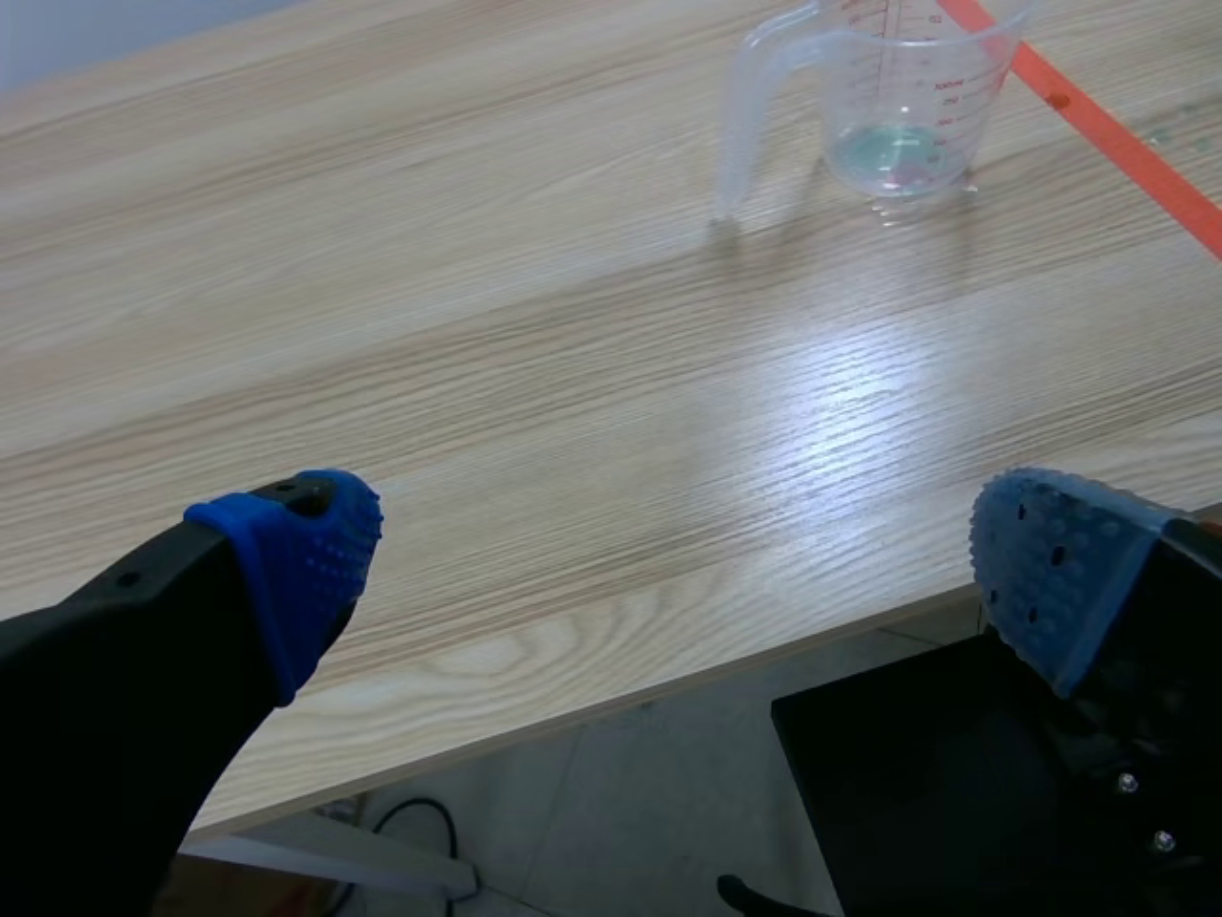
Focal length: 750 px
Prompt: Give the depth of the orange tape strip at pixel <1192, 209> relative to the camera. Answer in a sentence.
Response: The z-distance from the camera to the orange tape strip at pixel <1192, 209> is 13.2 inches.

